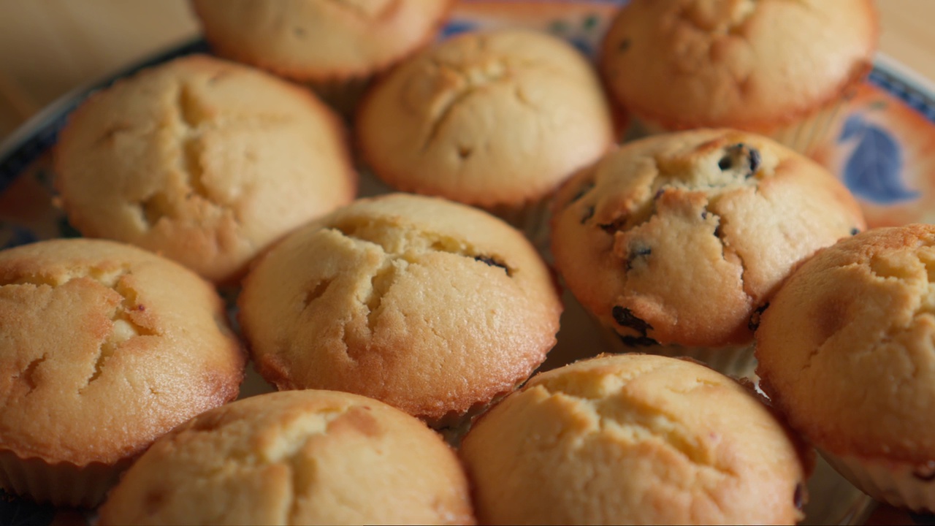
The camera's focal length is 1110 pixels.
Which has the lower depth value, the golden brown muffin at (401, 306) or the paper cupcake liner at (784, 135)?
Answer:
The golden brown muffin
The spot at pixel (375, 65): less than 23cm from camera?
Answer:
No
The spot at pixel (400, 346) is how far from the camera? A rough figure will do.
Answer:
23cm
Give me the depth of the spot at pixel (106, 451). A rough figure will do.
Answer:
21cm
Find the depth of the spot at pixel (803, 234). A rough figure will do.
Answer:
24cm
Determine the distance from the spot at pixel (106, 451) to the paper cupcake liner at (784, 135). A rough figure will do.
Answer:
18cm
